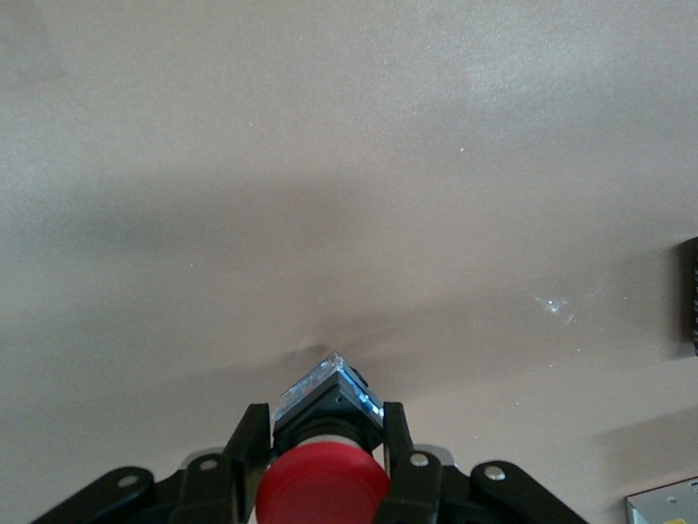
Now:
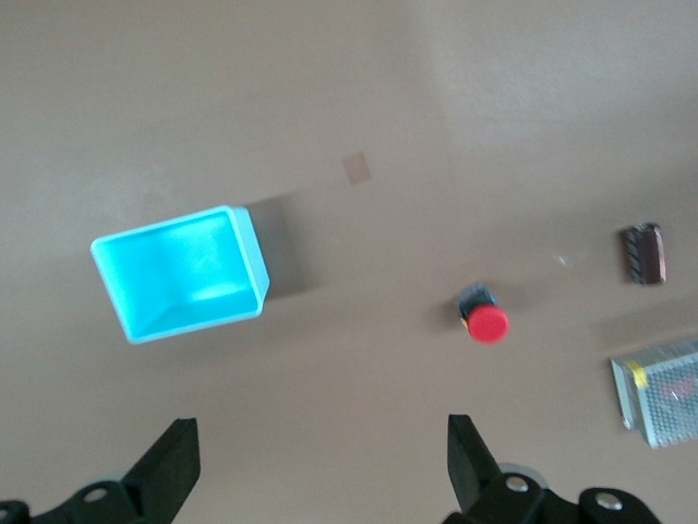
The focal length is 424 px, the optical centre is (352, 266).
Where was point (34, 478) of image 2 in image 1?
out of view
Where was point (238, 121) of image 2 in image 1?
out of view
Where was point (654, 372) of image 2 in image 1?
out of view
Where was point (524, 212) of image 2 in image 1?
[475, 190]
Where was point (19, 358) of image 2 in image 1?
out of view
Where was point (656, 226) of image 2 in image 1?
out of view
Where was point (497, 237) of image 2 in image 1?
[411, 248]
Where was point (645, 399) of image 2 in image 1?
out of view
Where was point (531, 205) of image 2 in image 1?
[494, 175]
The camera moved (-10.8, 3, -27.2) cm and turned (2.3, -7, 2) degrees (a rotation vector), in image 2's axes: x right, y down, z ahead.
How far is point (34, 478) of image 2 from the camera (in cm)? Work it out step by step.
Match in image 1: out of view, so can't triangulate
Depth by eye: about 55.6 cm
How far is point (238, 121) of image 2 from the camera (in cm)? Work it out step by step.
Match in image 1: out of view, so can't triangulate
Depth by eye: about 43.7 cm
